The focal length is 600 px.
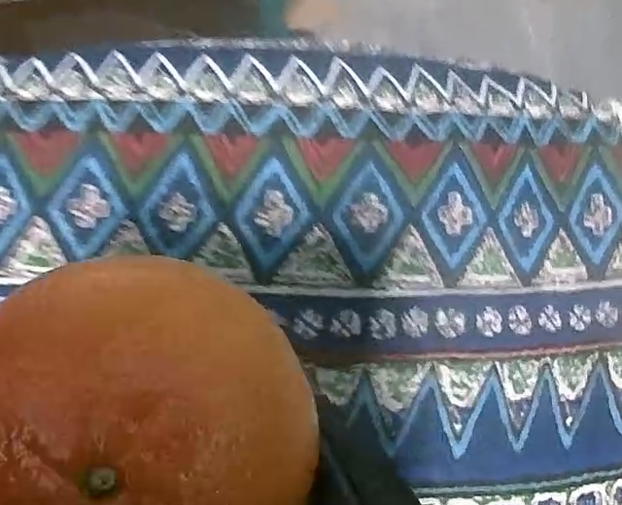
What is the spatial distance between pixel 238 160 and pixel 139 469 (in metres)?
0.169

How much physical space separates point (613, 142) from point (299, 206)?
0.151 meters

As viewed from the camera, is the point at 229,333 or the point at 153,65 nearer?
the point at 229,333

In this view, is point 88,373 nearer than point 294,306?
Yes

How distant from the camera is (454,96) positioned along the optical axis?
9.69 inches

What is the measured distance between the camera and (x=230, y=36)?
15.69 inches

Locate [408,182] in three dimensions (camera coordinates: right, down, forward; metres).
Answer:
(0.039, -0.027, 0.235)

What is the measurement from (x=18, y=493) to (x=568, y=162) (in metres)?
0.244

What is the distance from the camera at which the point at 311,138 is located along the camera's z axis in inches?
9.23

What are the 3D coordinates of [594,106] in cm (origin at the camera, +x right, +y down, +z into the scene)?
(13.8, -6.5, 25.5)

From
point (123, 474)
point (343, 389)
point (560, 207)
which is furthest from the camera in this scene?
point (560, 207)

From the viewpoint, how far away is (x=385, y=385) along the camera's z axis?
0.728ft

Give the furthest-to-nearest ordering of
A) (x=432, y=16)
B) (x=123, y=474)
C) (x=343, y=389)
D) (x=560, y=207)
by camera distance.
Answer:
(x=432, y=16) > (x=560, y=207) > (x=343, y=389) > (x=123, y=474)

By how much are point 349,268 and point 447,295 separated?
41 mm

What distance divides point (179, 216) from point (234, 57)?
70mm

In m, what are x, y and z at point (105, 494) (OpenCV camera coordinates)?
(-0.025, 0.032, 0.071)

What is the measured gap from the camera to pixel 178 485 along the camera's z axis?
73 mm

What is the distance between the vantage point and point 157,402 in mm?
75

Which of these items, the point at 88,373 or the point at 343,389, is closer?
the point at 88,373

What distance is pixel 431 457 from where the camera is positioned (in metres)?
0.215

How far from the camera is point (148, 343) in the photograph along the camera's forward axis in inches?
3.15

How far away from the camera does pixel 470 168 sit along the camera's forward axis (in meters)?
0.239

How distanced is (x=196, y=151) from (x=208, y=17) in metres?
0.192
